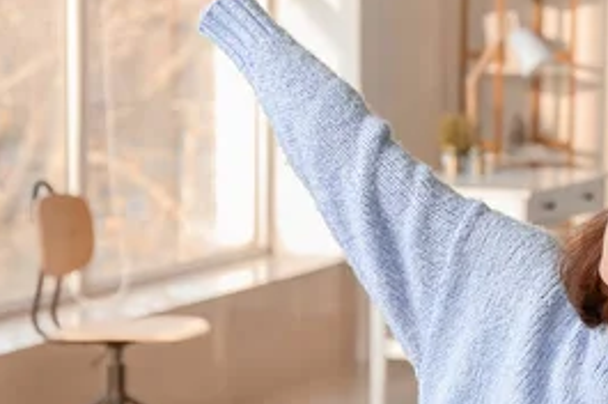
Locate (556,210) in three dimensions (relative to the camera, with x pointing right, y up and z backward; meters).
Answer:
(0.79, -0.03, -6.15)

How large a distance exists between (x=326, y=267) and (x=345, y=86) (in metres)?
4.46

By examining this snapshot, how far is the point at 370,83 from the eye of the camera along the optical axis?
684 cm

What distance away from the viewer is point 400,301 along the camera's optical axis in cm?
242

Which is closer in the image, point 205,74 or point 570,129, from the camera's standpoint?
point 205,74

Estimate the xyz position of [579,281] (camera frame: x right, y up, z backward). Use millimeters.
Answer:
(322, -93, -2286)

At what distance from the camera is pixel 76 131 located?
5.87 meters

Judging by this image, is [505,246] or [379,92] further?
[379,92]

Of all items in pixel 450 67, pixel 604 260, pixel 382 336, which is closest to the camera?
pixel 604 260

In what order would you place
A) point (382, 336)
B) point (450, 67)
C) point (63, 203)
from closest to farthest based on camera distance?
point (63, 203)
point (382, 336)
point (450, 67)

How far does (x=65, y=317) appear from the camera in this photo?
5.73m

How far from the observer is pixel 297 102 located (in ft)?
7.81

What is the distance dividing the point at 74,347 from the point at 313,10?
1.91 m

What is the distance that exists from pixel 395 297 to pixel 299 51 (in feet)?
1.06

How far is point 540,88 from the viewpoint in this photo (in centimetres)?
803

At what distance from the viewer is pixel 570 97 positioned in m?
7.99

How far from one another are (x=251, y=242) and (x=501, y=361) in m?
4.69

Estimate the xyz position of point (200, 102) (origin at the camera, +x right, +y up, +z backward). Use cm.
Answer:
(-35, 34, -666)

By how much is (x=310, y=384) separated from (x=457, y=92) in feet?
5.86

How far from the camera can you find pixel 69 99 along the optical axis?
587cm

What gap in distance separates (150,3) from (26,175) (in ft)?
2.92

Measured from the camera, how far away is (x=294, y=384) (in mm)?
6643

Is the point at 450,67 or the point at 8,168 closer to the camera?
the point at 8,168
